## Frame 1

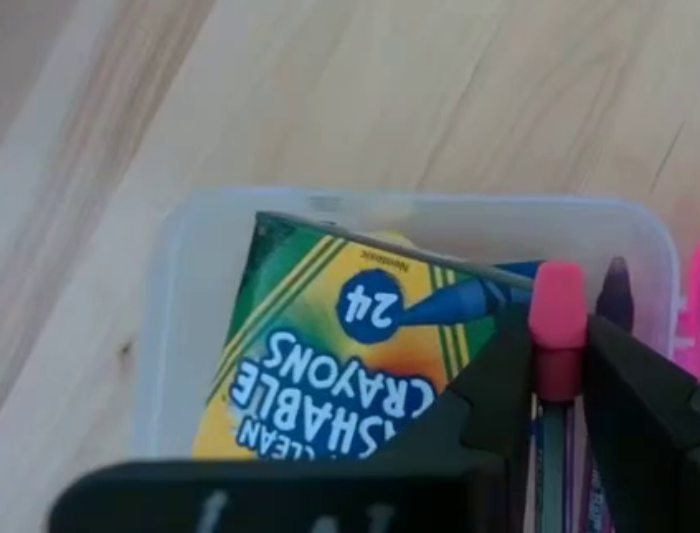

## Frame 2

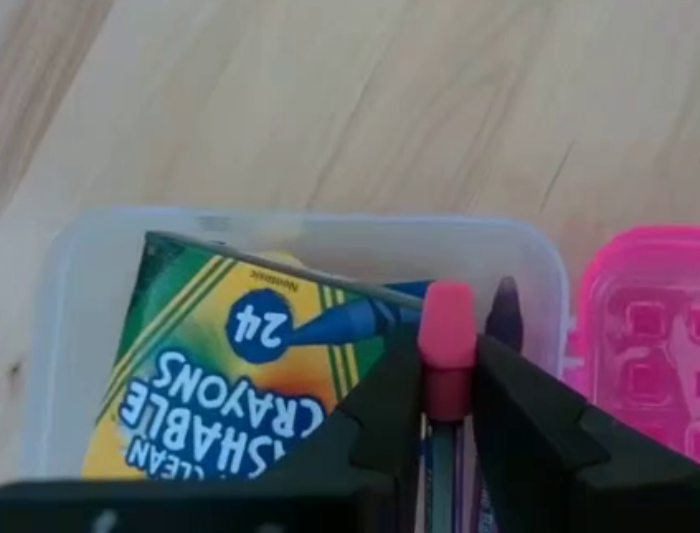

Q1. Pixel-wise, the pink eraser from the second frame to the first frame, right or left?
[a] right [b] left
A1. [a]

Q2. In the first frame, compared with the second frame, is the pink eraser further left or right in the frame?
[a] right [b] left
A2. [a]

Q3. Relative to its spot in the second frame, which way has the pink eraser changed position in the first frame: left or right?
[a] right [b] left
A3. [a]

